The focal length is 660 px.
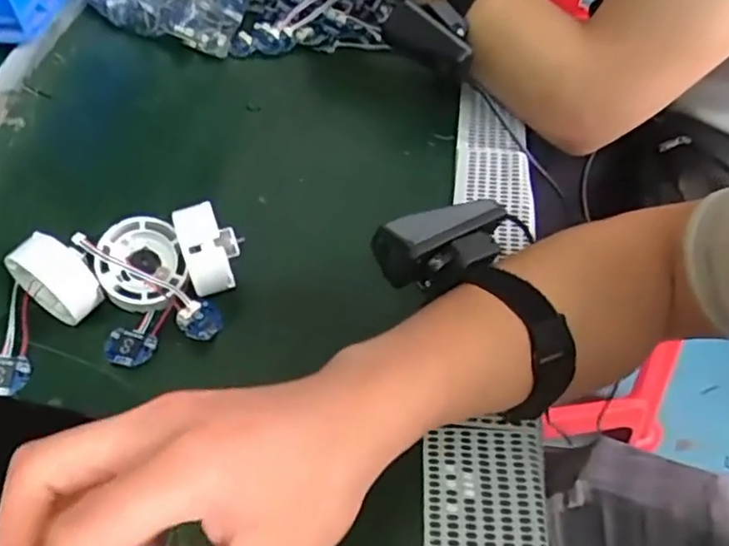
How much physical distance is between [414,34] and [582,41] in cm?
11.9

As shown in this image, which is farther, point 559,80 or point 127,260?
point 559,80

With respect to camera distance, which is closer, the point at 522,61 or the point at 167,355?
the point at 167,355

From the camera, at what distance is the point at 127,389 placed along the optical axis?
379mm

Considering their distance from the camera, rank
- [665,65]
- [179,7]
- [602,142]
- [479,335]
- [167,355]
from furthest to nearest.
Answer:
1. [179,7]
2. [602,142]
3. [665,65]
4. [167,355]
5. [479,335]

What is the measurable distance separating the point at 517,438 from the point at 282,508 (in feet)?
0.548

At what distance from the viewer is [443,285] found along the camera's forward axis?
1.080 feet

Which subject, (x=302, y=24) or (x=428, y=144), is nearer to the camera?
(x=428, y=144)

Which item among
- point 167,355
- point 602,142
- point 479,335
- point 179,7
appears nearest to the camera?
point 479,335

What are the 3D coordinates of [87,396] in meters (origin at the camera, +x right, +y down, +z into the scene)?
(-0.158, 0.070, 0.376)

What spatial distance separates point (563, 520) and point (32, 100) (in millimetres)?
529

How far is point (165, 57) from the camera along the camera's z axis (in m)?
0.578

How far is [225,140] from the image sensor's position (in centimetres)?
51.7

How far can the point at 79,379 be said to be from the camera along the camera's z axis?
1.257ft

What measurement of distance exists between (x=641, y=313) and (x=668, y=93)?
0.644ft

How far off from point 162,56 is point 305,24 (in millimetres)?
128

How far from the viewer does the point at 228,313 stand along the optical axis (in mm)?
407

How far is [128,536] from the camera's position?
198mm

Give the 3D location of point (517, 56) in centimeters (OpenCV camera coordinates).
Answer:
(10.6, -15.0, 45.7)

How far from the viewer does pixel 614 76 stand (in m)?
0.454

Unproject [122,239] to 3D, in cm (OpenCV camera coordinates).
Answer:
(-14.5, -2.0, 39.6)

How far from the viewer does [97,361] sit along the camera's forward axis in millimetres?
389

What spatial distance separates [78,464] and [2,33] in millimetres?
499
